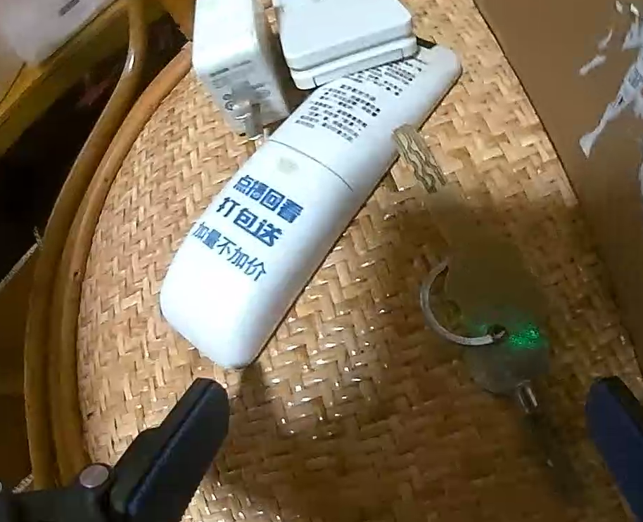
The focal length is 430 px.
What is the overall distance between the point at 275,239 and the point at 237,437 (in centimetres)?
6.6

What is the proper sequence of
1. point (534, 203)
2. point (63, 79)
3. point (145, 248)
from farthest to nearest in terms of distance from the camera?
point (63, 79) → point (145, 248) → point (534, 203)

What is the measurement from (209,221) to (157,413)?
0.234ft

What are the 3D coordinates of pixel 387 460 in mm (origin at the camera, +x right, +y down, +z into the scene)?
(18, 60, 120)

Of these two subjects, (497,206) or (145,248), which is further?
(145,248)

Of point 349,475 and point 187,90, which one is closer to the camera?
point 349,475

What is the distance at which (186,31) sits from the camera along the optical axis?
0.208 meters

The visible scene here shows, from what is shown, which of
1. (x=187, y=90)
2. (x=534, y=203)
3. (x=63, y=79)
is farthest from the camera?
(x=63, y=79)

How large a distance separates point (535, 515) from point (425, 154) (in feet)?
0.410

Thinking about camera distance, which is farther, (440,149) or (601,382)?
(440,149)

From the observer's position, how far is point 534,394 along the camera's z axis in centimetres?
11.5

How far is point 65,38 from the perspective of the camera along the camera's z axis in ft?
0.757

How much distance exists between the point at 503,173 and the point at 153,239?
13.8cm

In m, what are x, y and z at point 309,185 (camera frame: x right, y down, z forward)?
(-0.004, -0.023, 0.134)

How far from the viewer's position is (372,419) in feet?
0.412

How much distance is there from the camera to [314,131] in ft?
0.465

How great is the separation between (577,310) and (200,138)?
16.4 cm

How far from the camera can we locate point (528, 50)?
0.137 meters

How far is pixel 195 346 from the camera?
141 millimetres

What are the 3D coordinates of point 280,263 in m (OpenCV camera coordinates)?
(-0.012, 0.001, 0.129)

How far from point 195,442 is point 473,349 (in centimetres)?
8.2

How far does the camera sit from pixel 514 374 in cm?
11.3

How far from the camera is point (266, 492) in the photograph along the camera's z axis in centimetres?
12.5
